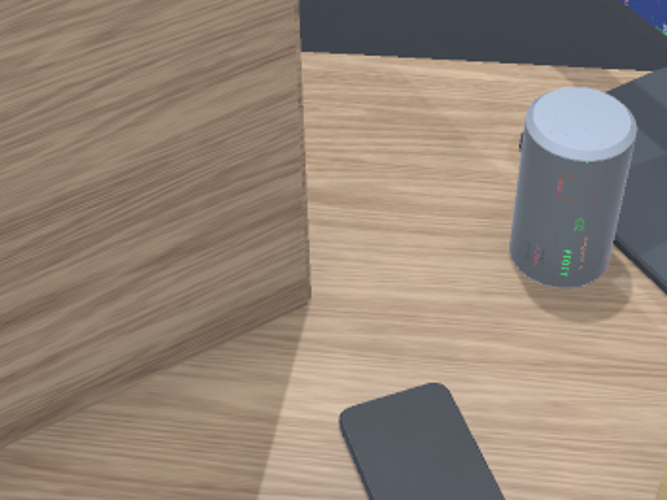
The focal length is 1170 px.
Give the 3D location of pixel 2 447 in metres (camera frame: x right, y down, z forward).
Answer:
(-0.194, 0.115, 0.698)

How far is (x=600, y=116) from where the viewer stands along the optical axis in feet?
2.314

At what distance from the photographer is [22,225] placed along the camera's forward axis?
1.946 feet

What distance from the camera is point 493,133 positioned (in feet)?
2.878

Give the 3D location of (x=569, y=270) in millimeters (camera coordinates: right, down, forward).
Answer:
(151, 12, 756)

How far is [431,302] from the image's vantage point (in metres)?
0.768

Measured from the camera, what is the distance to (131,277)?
0.662 m

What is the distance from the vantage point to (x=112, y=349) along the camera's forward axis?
69.3 cm

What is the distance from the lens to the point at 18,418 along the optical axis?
0.689 m

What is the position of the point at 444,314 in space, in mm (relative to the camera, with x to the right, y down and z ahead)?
(71, 41, 762)

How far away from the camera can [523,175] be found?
72.9 cm

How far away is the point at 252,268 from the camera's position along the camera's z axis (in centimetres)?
71.4
